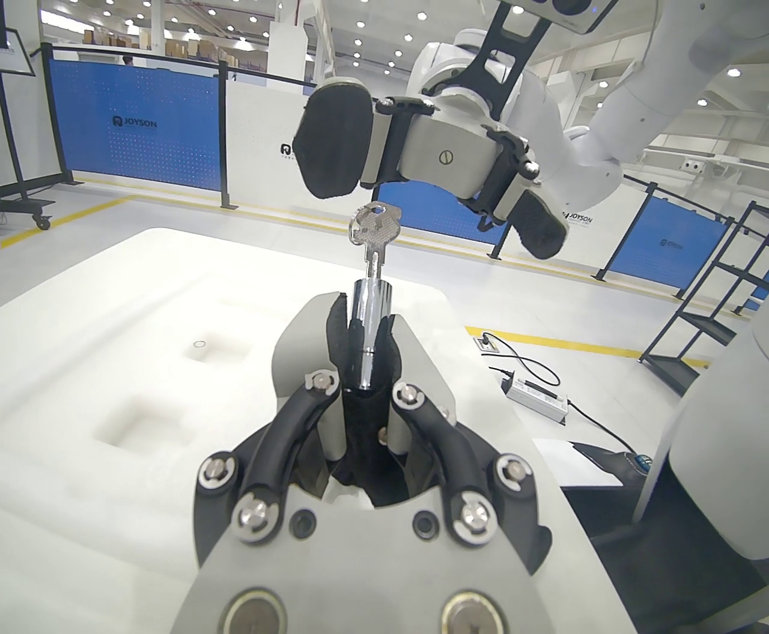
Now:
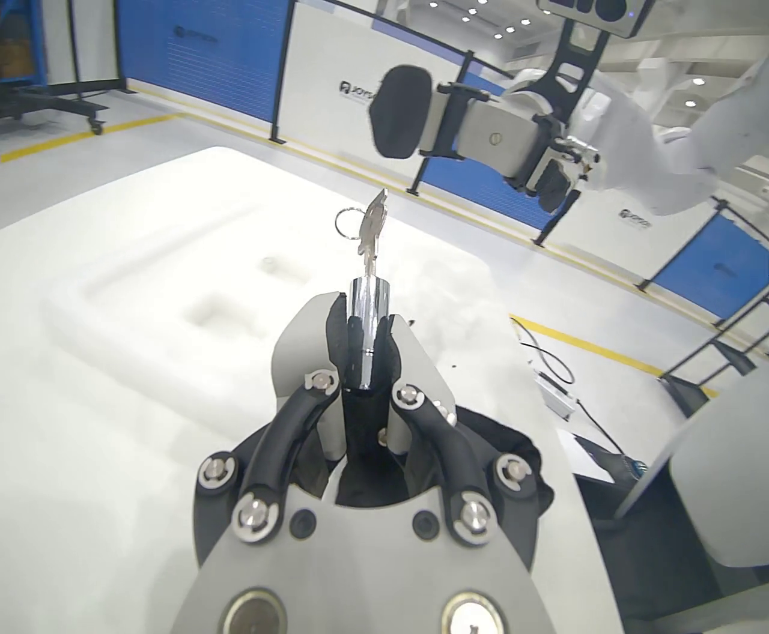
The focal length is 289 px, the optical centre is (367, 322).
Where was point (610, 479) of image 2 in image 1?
[617, 481]
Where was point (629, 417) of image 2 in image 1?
[622, 405]
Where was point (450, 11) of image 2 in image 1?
[372, 67]
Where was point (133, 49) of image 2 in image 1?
[74, 143]
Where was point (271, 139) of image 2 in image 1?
[223, 206]
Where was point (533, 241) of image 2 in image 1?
[489, 256]
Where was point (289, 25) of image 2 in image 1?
[224, 101]
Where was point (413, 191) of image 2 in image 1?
hidden
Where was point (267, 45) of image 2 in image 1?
[205, 122]
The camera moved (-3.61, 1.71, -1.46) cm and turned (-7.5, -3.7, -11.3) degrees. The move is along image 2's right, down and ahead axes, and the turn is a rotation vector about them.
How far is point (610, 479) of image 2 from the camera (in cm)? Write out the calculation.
Same point in image 1: (617, 481)
Lens distortion: too large to triangulate
Depth by eye: about 58.0 cm
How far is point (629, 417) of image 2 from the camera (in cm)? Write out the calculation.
Same point in image 1: (622, 405)
Lens distortion: too large to triangulate
Depth by eye: about 147.4 cm
